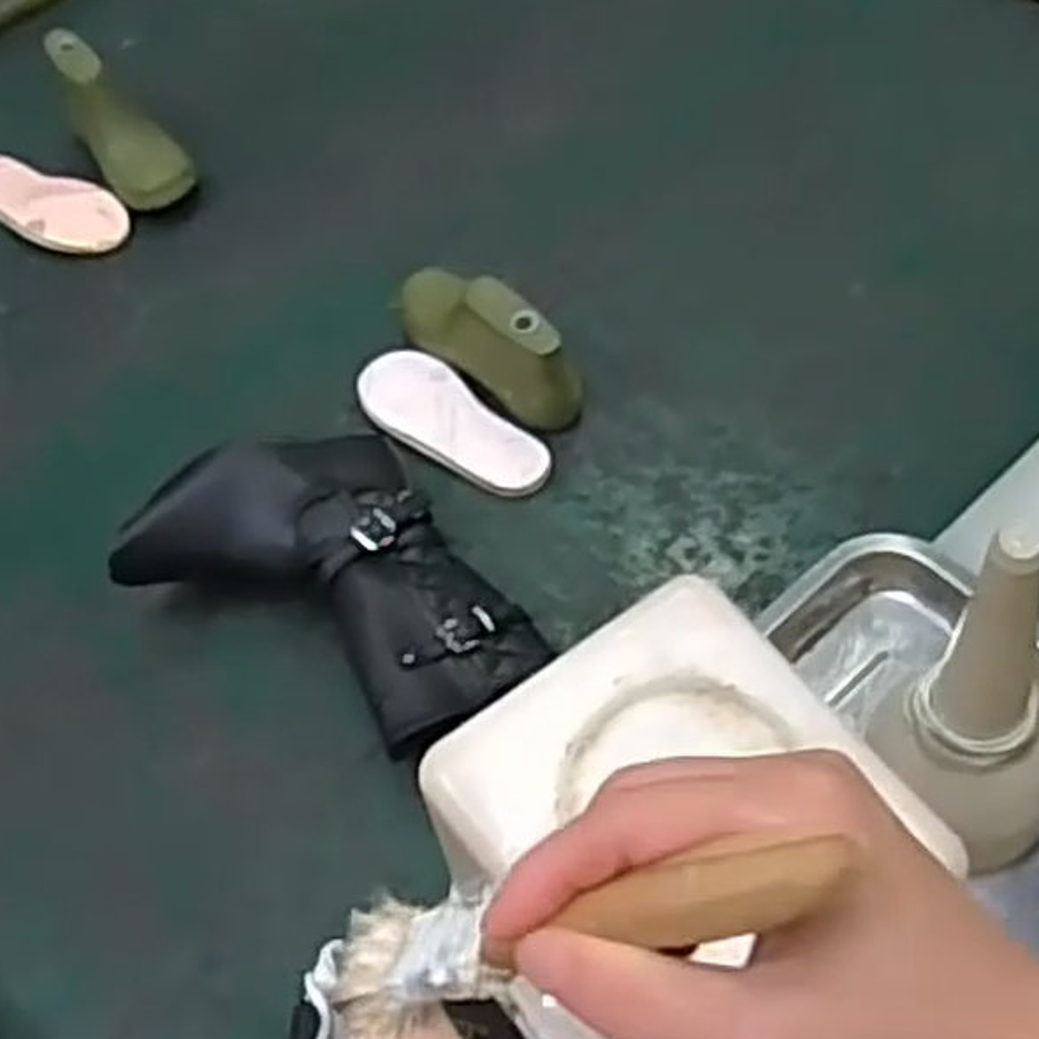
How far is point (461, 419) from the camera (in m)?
0.79
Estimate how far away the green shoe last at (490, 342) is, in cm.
79.0
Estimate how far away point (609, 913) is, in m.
0.26
